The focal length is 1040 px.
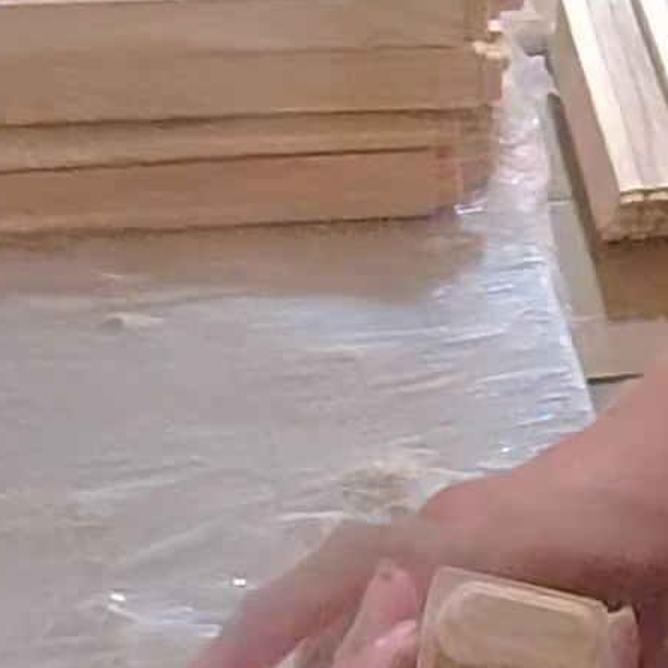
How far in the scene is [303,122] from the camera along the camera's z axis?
54.8 centimetres

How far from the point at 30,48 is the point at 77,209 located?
0.276 ft

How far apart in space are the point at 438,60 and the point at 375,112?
0.042 m

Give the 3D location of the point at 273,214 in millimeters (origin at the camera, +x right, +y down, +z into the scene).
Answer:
(-32, -63, 555)

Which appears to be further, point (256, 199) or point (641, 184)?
point (641, 184)

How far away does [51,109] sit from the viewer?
1.780 feet

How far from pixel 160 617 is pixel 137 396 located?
0.108 m

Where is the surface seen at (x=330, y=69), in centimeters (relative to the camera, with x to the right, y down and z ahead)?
(-0.2, -13.7, 54.2)

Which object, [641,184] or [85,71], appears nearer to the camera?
[85,71]

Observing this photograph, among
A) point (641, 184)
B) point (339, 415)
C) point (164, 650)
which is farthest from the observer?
point (641, 184)

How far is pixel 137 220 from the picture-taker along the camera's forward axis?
0.547 metres

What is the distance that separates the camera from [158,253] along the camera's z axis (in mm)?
544

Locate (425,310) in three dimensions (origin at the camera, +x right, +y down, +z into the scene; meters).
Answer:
(0.048, -0.012, 0.545)

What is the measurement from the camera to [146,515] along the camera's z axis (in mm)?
496

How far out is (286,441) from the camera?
0.509 meters

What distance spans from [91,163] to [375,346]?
0.176 meters

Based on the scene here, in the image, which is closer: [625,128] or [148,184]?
[148,184]

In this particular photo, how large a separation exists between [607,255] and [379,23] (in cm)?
90.0

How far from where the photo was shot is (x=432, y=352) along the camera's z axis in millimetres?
534

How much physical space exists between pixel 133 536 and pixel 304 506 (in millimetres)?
82

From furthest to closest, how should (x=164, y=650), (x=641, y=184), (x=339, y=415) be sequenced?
(x=641, y=184) > (x=339, y=415) > (x=164, y=650)

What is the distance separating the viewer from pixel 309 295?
0.544 metres

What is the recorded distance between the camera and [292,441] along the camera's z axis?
1.672ft
